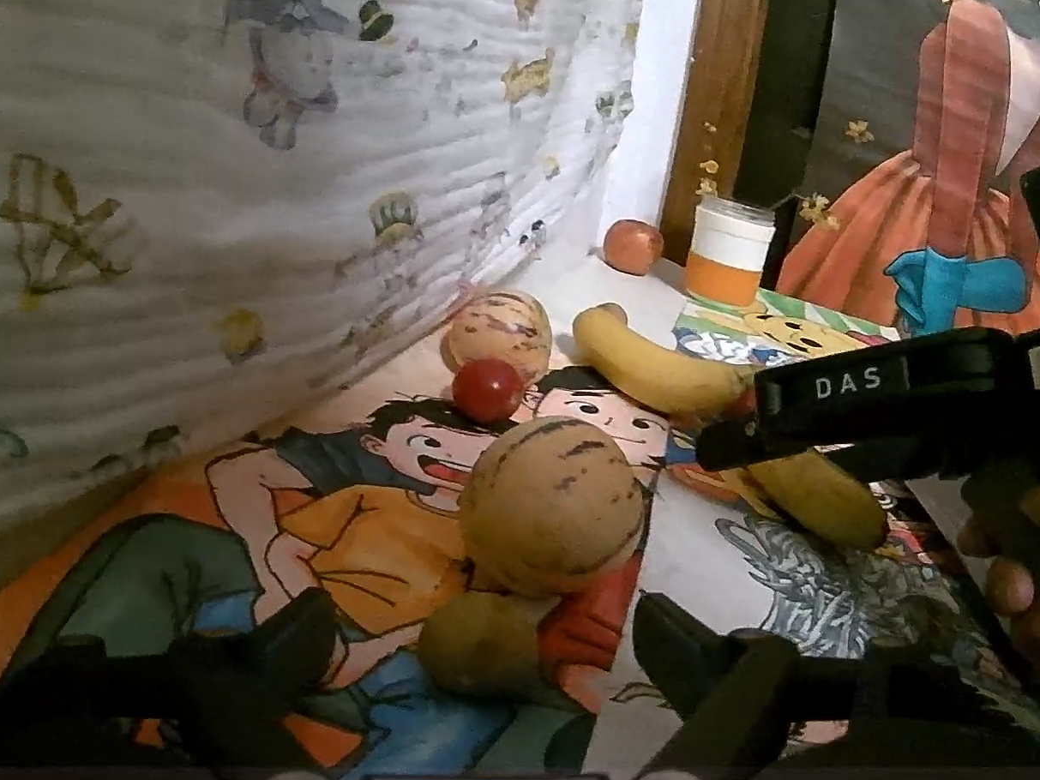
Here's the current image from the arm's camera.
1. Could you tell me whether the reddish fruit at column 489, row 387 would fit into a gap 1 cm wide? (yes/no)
No.
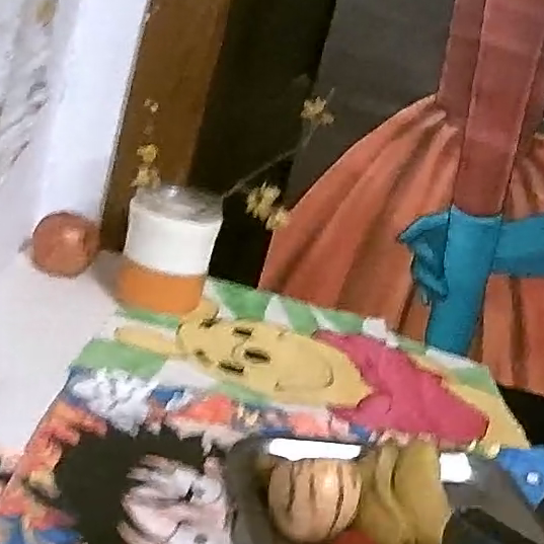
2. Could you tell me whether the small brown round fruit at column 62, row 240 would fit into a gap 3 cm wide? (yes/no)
No.
